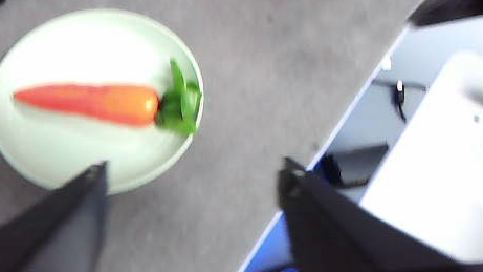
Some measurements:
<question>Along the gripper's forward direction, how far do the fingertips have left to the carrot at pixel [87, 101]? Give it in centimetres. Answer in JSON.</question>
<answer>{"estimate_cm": 30.4}</answer>
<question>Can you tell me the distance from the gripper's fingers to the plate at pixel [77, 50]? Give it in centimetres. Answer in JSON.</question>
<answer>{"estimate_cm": 39.3}</answer>
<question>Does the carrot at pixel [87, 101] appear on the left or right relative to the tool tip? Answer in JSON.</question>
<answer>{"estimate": "left"}</answer>
